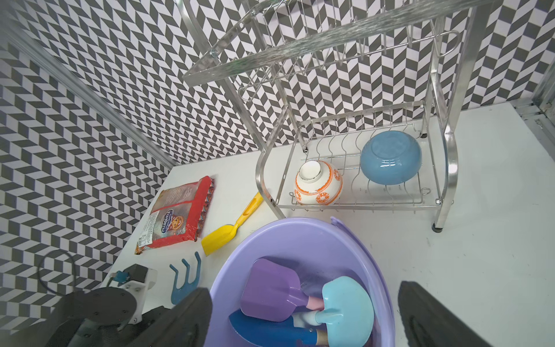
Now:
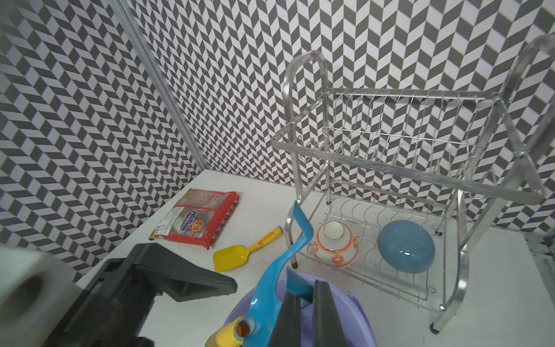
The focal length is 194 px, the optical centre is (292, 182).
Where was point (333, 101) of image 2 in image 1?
[268, 27]
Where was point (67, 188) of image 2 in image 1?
[22, 235]
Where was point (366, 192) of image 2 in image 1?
[340, 124]
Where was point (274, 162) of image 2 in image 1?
[237, 130]
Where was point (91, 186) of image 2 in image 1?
[49, 224]
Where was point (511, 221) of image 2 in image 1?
[496, 94]
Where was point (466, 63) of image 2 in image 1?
out of view
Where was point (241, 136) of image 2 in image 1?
[192, 114]
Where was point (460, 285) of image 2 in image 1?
[451, 171]
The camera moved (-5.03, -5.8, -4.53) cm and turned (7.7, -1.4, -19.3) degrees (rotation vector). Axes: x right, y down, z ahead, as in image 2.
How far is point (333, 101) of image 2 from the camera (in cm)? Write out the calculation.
Same point in image 1: (268, 27)
Lens distortion: small, but non-square pixels can throw off triangulation
Depth by eye ≈ 49.8 cm
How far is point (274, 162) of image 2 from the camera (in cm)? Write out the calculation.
Same point in image 1: (237, 130)
Lens distortion: small
With the camera's turn undone = (237, 130) rotated by (-7.7, 1.4, 19.3) degrees = (259, 143)
Shift in y = 143 - 162 = -19 px
Pixels from centre = 143 - 182 = -39 px
Depth = (focal length * move down - pixels from centre * move ahead) / shift = (194 * (-5.8) - (-39) * (-4.53)) / (-19) = (-1125.2 - 176.67) / (-19) = -1301.87 / (-19) = 68.5 cm
